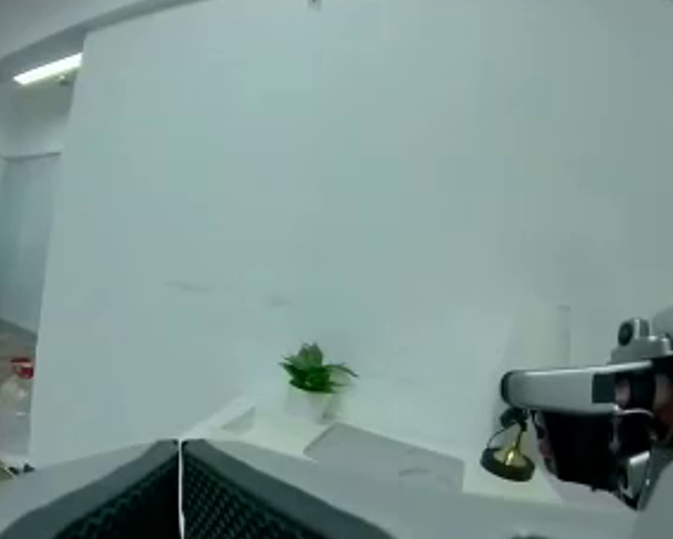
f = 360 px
- what is distance of the desk @ (409, 459) to the camera
Answer in a sentence.
- The estimated depth of the desk @ (409, 459) from the camera is 25.2 in.
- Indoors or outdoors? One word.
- Indoors
- Let me know the depth of the spot at pixel (342, 296). Answer in a sentence.
- The depth of the spot at pixel (342, 296) is 39.7 in.
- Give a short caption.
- Robot arm near a white wall
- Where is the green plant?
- The green plant is in a white pot against the white wall.
